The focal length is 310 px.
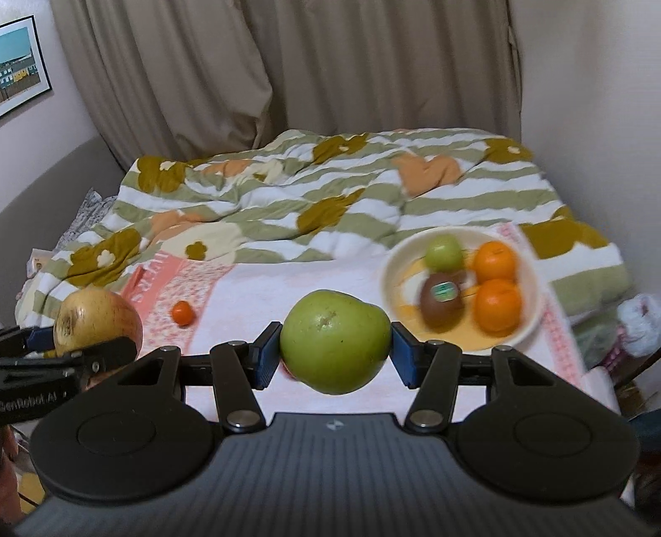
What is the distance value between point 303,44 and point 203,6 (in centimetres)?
48.7

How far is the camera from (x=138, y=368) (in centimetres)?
7.7

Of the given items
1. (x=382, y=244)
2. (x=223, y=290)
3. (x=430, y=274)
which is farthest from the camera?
(x=382, y=244)

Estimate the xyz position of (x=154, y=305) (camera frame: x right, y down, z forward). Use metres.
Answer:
(-0.292, 0.064, 0.458)

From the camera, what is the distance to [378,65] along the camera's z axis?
1.131 meters

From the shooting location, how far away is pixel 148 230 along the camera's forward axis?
3.117ft

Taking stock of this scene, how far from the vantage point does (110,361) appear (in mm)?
137

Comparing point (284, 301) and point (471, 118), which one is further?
point (471, 118)

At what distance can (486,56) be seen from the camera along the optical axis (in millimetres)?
1008

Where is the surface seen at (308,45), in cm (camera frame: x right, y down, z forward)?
(-9.7, -95.8, 109.1)

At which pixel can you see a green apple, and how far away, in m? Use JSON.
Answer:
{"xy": [335, 342], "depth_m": 0.113}

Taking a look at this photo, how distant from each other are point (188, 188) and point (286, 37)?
759 mm

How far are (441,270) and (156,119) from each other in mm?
1567

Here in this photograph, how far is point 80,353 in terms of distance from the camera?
12.0 cm

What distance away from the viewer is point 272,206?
3.030 ft

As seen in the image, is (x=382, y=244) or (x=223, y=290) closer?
(x=223, y=290)

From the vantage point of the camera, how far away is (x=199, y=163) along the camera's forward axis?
1331mm

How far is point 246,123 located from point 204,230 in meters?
0.703
